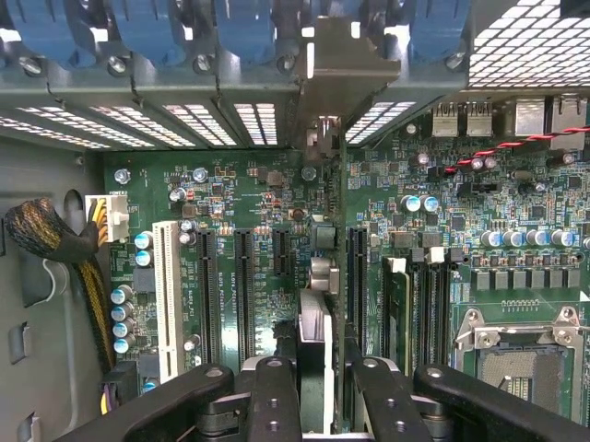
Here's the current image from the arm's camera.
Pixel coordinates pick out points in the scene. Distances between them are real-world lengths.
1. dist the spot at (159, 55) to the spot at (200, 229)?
~125 mm.
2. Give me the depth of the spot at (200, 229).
~197 mm.
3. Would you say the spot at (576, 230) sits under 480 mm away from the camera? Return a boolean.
True
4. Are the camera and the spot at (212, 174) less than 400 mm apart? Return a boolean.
True
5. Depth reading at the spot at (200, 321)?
~200 mm.
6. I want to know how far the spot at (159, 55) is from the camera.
~81 mm.
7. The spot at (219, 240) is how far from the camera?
~199 mm.
